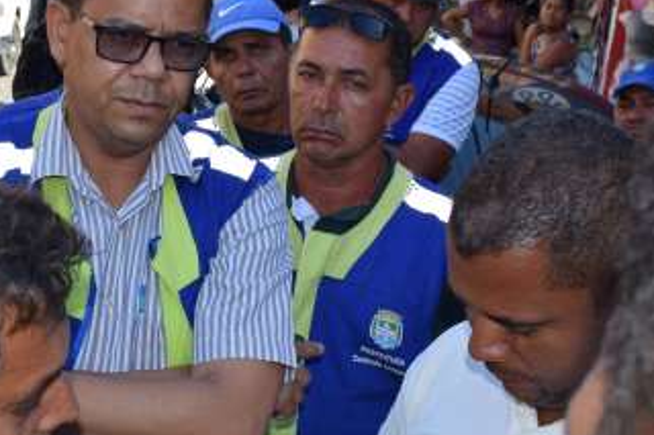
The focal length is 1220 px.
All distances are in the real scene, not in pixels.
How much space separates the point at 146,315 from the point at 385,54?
1.53 m

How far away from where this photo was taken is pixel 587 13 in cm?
1298

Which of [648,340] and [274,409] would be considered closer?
[648,340]

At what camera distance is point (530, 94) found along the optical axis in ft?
19.9

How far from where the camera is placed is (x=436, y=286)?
10.00 ft

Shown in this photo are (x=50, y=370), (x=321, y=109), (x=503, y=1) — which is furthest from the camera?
(x=503, y=1)

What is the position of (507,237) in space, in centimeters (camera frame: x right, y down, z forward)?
(30, 3, 205)

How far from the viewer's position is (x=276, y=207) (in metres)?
2.45

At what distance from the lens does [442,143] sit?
4511 millimetres

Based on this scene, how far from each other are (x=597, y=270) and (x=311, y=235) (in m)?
1.18

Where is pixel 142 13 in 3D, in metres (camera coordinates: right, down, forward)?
(-0.37, -0.41, 2.42)

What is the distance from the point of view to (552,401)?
205 cm

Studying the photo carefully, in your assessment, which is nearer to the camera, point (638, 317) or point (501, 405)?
point (638, 317)

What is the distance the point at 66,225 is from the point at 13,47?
1314 centimetres

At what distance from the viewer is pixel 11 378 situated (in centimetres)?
162

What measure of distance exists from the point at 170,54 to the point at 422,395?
2.71ft

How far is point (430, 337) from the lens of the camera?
10.0ft

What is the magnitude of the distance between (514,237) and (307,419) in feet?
3.56

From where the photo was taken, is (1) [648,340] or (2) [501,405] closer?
(1) [648,340]

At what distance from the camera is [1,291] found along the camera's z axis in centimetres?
157

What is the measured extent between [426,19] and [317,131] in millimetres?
2250

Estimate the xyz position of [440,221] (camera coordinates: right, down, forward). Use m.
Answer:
(0.29, 0.01, 3.16)

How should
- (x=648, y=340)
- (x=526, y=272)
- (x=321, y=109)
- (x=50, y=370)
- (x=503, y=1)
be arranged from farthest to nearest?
(x=503, y=1) > (x=321, y=109) > (x=526, y=272) > (x=50, y=370) > (x=648, y=340)
